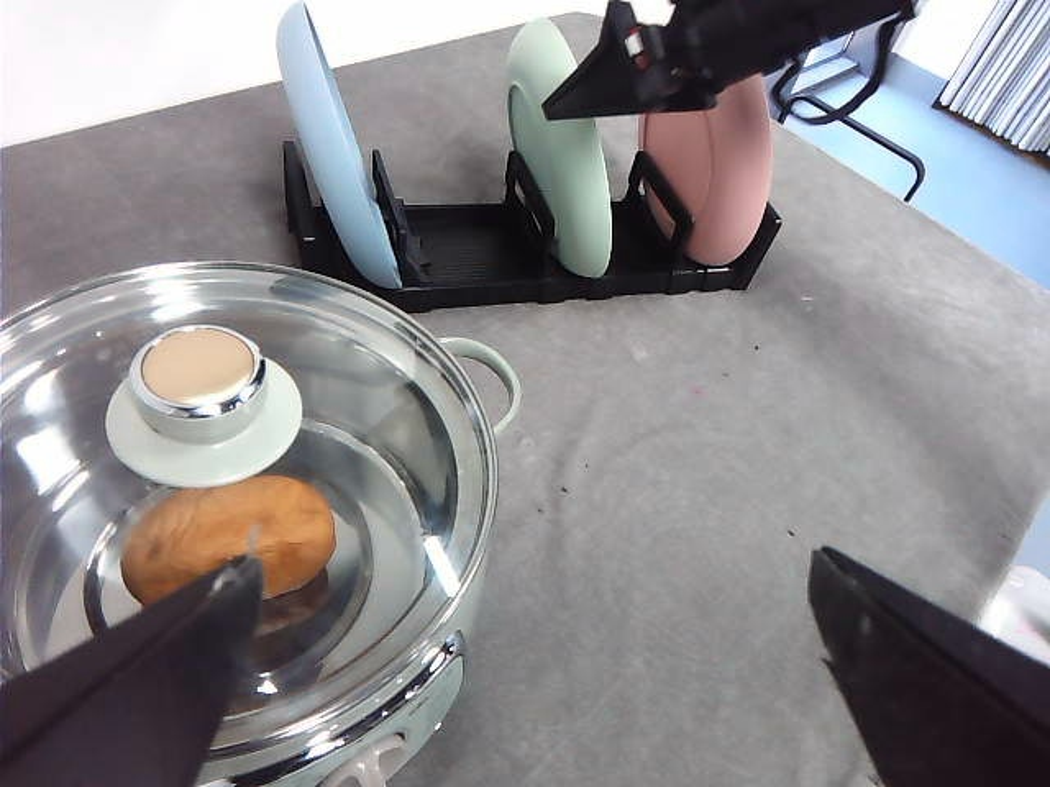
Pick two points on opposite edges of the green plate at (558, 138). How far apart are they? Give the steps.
Real size ≈ 19.2 cm
Opposite edges: (518, 31), (602, 276)
Size in the image = √((602 - 518)² + (276 - 31)²) = 259 px
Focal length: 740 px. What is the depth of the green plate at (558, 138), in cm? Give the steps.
Distance = focal length · real size / size in the image = 740 · 19.2 / 259 = 54.9 cm
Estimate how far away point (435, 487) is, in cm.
39.3
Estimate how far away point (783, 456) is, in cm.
58.1
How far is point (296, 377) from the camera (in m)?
0.417
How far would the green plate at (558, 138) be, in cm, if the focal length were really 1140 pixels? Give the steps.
Distance = focal length · real size / size in the image = 1140 · 19.2 / 259 = 84.5 cm
